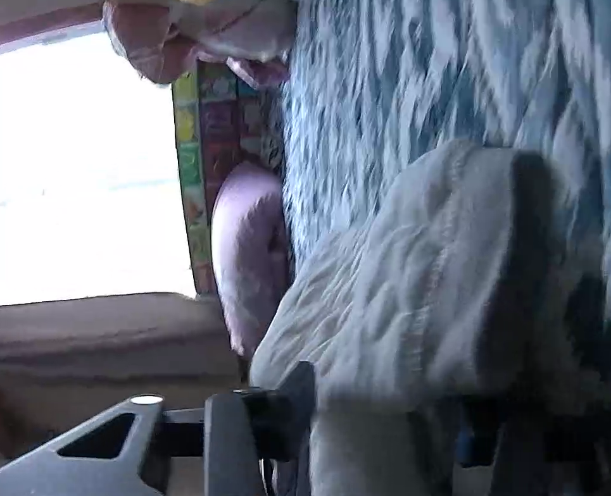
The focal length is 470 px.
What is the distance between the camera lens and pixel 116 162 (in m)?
1.884

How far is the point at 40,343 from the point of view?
79.19 inches

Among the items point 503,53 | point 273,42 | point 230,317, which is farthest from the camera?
point 230,317

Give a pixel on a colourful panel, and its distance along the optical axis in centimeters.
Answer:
[190, 150], 179.9 centimeters

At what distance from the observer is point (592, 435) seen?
0.064m

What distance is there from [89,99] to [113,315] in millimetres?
964

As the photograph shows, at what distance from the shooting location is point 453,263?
103 mm

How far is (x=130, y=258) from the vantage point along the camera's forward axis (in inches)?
79.69

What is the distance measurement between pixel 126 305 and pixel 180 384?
47.8cm

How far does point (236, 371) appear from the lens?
7.153 ft

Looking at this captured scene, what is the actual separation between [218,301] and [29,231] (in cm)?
98.6

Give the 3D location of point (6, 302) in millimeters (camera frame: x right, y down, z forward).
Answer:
(-1562, 264, 2064)

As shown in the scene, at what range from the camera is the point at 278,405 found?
0.305ft

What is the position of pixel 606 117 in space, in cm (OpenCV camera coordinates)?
(5.7, -2.6, 7.4)

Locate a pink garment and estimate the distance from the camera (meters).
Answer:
(249, 252), 1.412 meters

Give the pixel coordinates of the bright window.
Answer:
(59, 169)

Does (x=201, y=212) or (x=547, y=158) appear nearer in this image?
(x=547, y=158)

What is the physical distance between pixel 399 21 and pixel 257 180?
1.401 m

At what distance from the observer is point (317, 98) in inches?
21.13

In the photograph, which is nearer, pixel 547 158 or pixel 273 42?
pixel 547 158
